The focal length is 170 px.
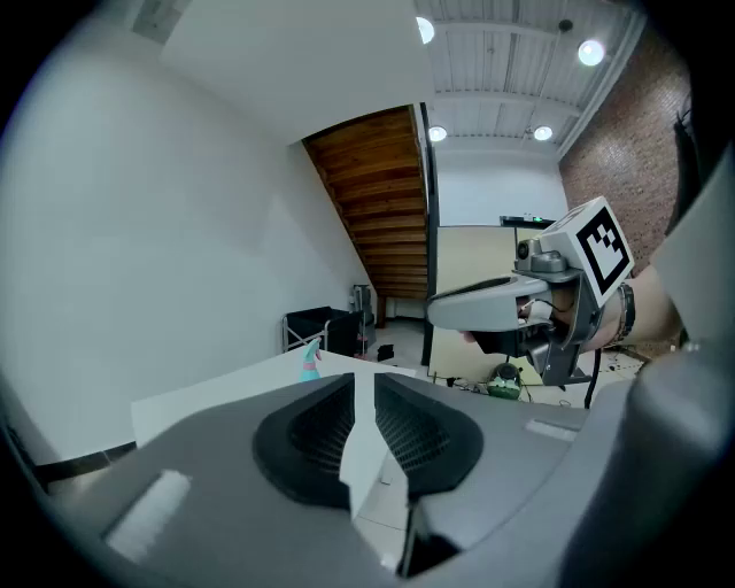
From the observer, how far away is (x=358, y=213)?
217.7 cm

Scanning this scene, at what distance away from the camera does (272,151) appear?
3.869 feet

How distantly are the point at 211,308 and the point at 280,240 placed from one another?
2.703 ft

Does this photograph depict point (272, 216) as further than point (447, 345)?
No

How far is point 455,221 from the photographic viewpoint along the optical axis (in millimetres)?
2742

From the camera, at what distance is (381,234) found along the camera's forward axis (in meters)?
2.489

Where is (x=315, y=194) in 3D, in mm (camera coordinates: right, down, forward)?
(-590, -1105, 1804)

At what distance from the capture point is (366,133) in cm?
131.7

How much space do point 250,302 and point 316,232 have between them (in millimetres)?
1076

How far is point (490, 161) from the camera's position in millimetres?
2325

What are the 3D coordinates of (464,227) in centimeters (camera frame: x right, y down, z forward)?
(102.8, -65.7, 162.0)

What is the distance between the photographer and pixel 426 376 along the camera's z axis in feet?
7.009

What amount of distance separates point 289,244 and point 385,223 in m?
1.282

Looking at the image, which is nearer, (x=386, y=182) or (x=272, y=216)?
(x=272, y=216)

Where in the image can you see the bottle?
(311, 363)

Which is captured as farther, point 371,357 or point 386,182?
point 371,357

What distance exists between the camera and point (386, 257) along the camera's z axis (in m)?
2.892

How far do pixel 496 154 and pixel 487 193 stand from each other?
2.818ft
